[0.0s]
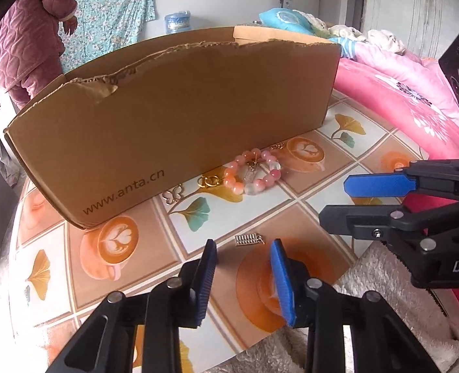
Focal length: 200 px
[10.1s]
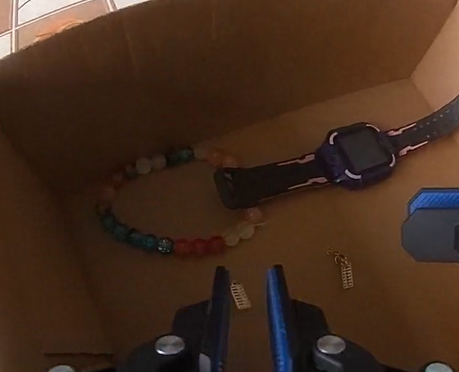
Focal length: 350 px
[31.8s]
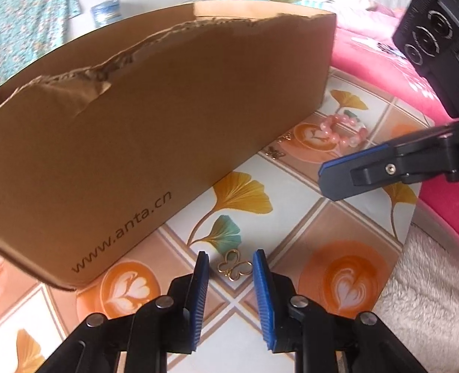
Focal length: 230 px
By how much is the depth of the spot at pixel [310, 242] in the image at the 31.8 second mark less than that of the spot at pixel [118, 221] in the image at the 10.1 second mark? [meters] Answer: 0.059 meters
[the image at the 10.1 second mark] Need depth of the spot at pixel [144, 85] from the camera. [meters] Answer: 0.158 meters
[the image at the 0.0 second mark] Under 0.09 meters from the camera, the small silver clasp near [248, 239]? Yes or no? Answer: no
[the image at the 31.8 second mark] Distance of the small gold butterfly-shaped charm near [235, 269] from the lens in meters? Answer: 0.122 meters
